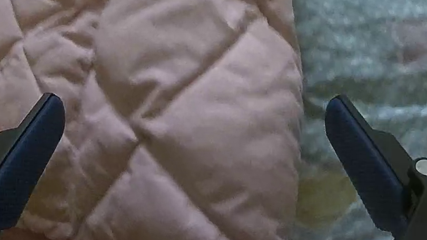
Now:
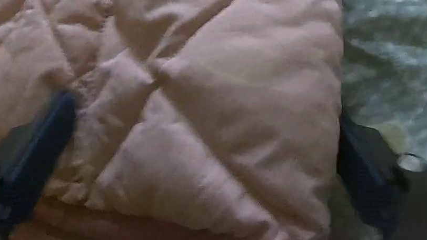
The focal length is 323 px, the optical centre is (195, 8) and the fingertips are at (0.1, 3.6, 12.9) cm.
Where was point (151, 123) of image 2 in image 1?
[136, 175]
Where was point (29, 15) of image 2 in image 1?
[14, 64]
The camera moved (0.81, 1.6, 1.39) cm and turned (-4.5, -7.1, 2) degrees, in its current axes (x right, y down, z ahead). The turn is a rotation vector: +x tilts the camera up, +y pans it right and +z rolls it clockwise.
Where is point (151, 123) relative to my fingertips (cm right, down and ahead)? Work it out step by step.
In image 1: (136, 175)
Lens distortion: too large to triangulate
Depth by eye ≈ 9.2 cm
Right of the camera ≈ -1.3 cm
Down from the camera ≈ 3.5 cm
Offset = (right, down, depth) - fingertips = (-1.3, 3.5, 9.2) - (0.1, 3.6, 12.9) = (-1.4, -0.1, -3.7) cm
Between the fingers? maybe
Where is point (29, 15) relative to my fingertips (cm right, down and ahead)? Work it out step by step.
In image 1: (14, 64)
Lens distortion: too large to triangulate
Depth by eye ≈ 13.6 cm
Right of the camera ≈ -7.7 cm
Down from the camera ≈ 0.3 cm
Offset = (right, down, depth) - fingertips = (-7.7, 0.3, 13.6) - (0.1, 3.6, 12.9) = (-7.8, -3.3, 0.7) cm
Between the fingers? no
